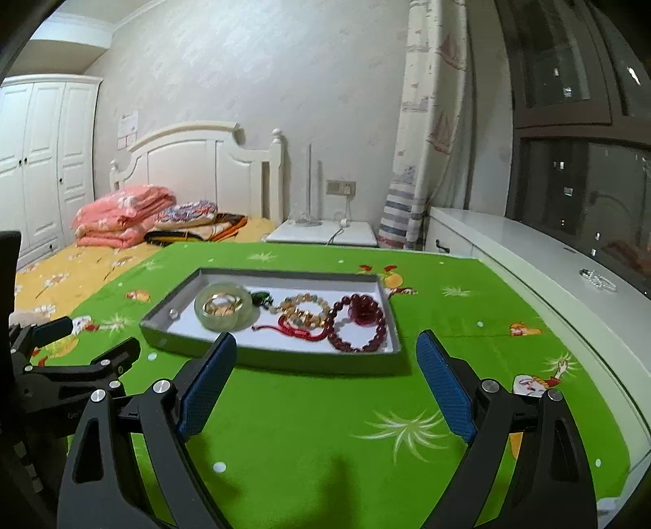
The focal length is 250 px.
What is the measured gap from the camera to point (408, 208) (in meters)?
1.120

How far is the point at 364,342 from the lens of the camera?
280mm

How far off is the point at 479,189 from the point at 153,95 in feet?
7.499

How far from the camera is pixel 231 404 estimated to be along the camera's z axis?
19.2 centimetres

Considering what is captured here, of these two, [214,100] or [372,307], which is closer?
[372,307]

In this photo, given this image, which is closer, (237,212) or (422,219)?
(422,219)

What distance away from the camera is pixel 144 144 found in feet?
4.412

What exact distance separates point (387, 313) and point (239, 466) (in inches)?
9.14

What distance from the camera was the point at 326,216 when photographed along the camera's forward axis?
5.035 feet

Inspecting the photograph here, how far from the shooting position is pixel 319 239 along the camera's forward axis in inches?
46.25

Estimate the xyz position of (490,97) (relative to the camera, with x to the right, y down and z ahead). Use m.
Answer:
(0.721, -0.761, 0.738)

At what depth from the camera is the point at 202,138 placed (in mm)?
1335

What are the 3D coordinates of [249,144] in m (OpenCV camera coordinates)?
(-0.490, -0.782, 1.387)

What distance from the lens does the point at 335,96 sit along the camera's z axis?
4.077 ft

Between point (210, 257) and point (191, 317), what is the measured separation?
0.235m

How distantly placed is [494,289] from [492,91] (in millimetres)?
988

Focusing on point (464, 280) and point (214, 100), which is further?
point (214, 100)

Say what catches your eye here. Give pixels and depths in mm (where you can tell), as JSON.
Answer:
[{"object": "pale green jade bangle", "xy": [204, 320]}, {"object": "small silver bead", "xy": [174, 313], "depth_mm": 301}, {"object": "shallow grey box", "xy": [285, 362], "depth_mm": 229}, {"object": "beige bead bracelet", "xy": [305, 311]}, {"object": "dark red bead bracelet", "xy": [360, 322]}, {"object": "white window ledge", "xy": [529, 252]}]
